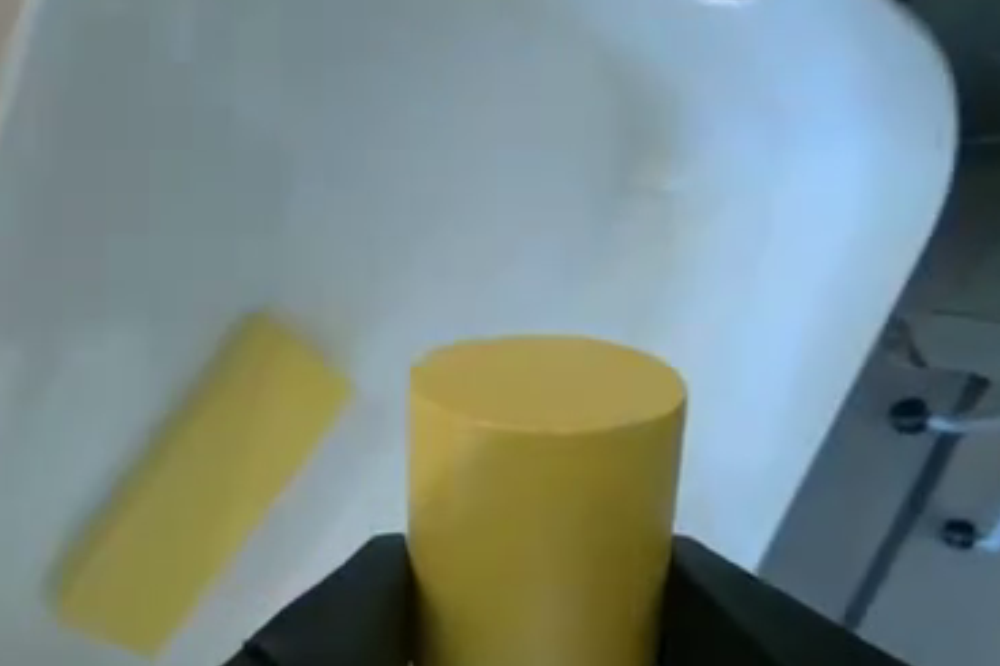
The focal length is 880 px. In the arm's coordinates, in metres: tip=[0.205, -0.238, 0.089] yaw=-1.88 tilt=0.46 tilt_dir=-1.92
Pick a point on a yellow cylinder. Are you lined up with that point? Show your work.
Yellow cylinder: at (536, 585)
Going straight down, the gripper lands at: (541, 583)
Gap right in the picture ≈ -0.011 m
Gap up in the picture ≈ 0.010 m
Picture right, in the arm's axes = (cos(yaw), sin(yaw)) = (cos(-1.88), sin(-1.88)) = (-0.304, -0.953)
Picture up, in the arm's axes = (-sin(yaw), cos(yaw)) = (0.953, -0.304)
Move = gap right · picture right + gap up · picture up = -0.011 · (-0.304, -0.953) + 0.010 · (0.953, -0.304) = (0.013, 0.007) m
Target = tip + move = (0.205, -0.238) + (0.013, 0.007) = (0.218, -0.231) m
Length of the move = √(0.013² + 0.007²) = 0.015 m
Lined up (within 0.02 m)? 0.015 < 0.02, so yes
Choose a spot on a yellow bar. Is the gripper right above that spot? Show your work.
Yellow bar: at (197, 515)
Going straight down, the gripper lands at: (541, 583)
Gap right in the picture ≈ -0.026 m
Gap up in the picture ≈ -0.034 m (as if seen from straight overhead; perspective puts the point's pixel above the landing spot)
Picture right, in the arm's axes = (cos(yaw), sin(yaw)) = (cos(-1.88), sin(-1.88)) = (-0.304, -0.953)
Picture up, in the arm's axes = (-sin(yaw), cos(yaw)) = (0.953, -0.304)
Move = gap right · picture right + gap up · picture up = -0.026 · (-0.304, -0.953) + (-0.034) · (0.953, -0.304) = (-0.024, 0.035) m
Target = tip + move = (0.205, -0.238) + (-0.024, 0.035) = (0.181, -0.203) m
Length of the move = √((-0.024)² + 0.035²) = 0.042 m
Lined up (within 0.02 m)? 0.042 ≥ 0.02, so no
